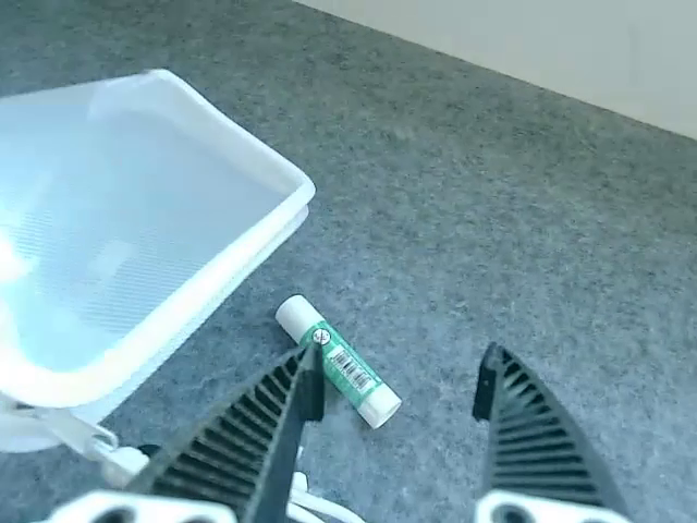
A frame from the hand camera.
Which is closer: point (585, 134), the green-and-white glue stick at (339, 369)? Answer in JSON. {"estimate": "green-and-white glue stick at (339, 369)"}
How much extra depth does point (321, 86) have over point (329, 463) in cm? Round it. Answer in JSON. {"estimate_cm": 17}
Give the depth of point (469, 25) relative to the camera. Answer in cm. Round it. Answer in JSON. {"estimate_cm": 43}
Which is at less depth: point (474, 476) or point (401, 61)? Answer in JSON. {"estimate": "point (474, 476)"}
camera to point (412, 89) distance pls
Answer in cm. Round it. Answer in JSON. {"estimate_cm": 42}
